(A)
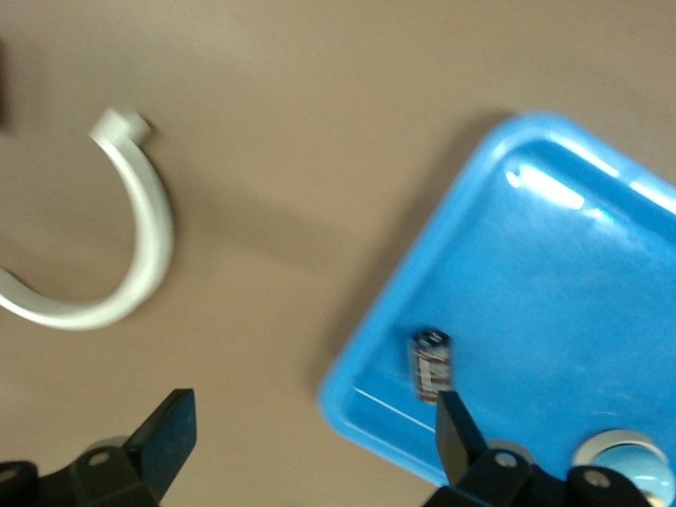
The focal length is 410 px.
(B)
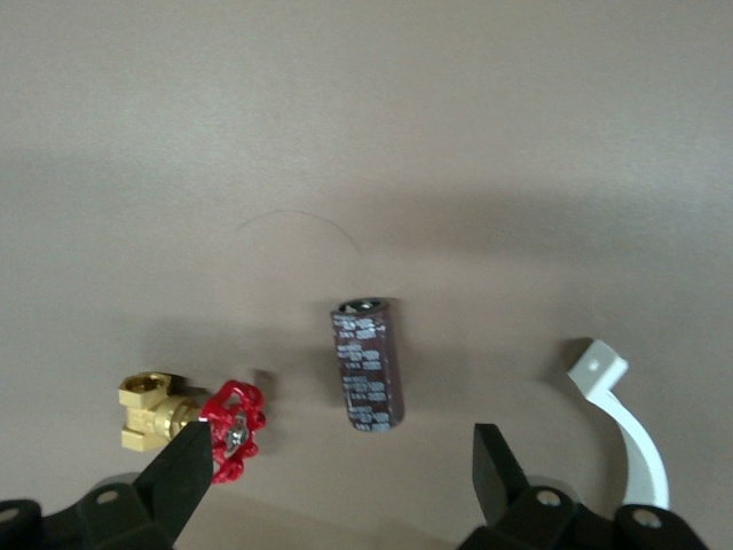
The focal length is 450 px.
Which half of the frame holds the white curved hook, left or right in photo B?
right

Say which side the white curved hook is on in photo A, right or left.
left

